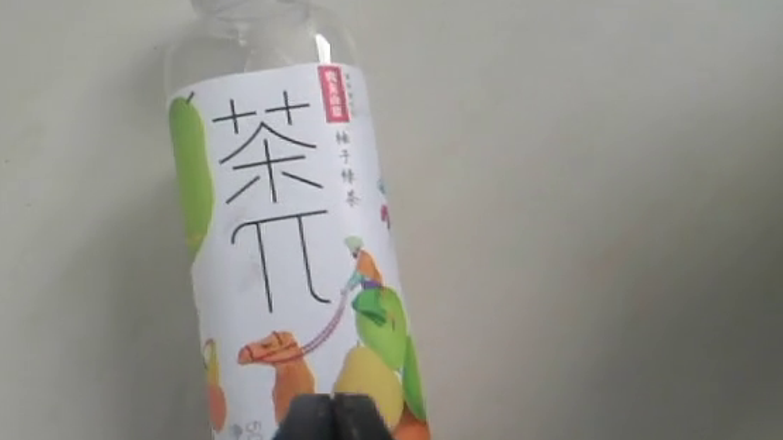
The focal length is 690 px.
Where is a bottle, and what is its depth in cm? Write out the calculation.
Location: (284, 236)
Edges: (184, 224), (385, 193)
Size in the image = √((385 − 184)² + (224 − 193)²) = 203 px
Real size ≈ 5.8 cm
Depth = focal length × real size ÷ size in the image = 690 × 5.8 ÷ 203 = 19.7 cm
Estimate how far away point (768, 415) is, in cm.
23.8
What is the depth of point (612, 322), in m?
0.244
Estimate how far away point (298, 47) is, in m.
0.201
